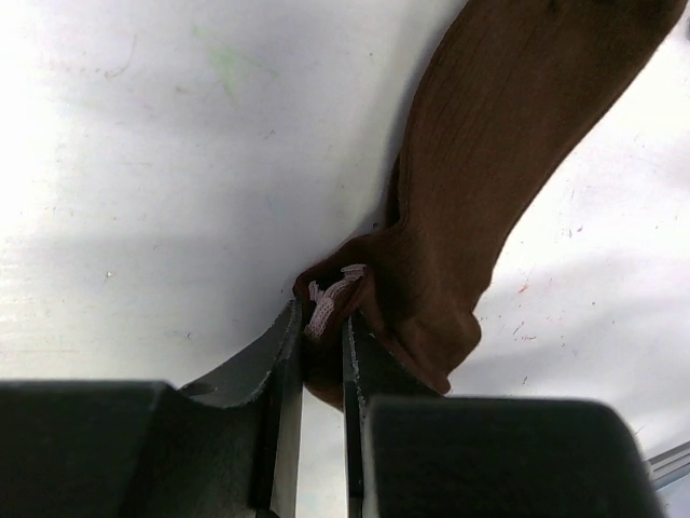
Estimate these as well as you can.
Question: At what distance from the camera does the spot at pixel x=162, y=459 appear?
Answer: roughly 3.8 centimetres

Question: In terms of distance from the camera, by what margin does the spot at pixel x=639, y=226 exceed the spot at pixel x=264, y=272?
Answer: roughly 9.3 centimetres

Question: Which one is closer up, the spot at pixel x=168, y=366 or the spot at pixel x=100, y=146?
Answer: the spot at pixel x=100, y=146

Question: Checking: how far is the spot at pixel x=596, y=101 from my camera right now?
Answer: roughly 16.5 centimetres

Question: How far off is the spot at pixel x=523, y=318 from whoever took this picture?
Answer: roughly 22.8 centimetres

